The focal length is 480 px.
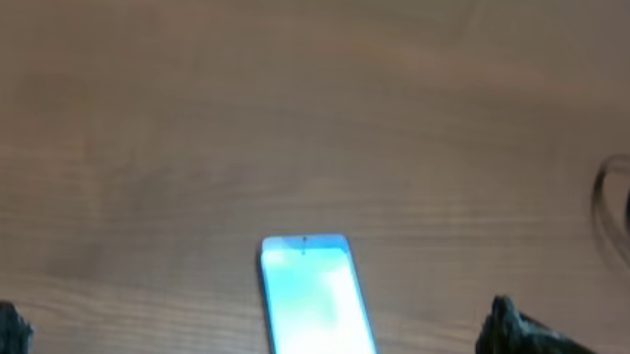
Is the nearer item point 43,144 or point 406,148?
point 43,144

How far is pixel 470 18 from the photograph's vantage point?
0.617 metres

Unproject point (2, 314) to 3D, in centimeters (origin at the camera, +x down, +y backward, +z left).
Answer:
(2.6, -8.3, 5.8)

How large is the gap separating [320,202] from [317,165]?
41mm

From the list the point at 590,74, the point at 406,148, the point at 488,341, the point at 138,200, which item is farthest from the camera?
the point at 590,74

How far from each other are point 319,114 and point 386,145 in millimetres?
74

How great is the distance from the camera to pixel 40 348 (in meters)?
0.295

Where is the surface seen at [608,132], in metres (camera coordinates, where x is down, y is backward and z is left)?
(-0.054, -0.619, -0.350)

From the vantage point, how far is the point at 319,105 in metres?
0.501

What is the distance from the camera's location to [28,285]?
313 mm

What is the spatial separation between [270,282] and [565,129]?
0.423 metres

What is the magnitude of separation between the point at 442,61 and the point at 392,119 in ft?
0.467

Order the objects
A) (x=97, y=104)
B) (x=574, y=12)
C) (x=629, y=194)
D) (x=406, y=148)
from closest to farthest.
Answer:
1. (x=97, y=104)
2. (x=406, y=148)
3. (x=629, y=194)
4. (x=574, y=12)

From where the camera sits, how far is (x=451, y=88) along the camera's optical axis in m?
0.582

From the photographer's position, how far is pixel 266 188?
0.420m

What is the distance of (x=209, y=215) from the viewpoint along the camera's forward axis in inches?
15.28

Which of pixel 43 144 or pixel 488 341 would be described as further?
pixel 43 144

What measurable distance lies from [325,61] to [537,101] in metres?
0.271

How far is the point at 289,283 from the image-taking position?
1.208 feet

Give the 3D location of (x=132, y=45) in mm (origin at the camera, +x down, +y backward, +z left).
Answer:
(-135, -472, 187)

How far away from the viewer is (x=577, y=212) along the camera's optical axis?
0.520 metres

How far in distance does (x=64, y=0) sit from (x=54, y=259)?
30.2 centimetres
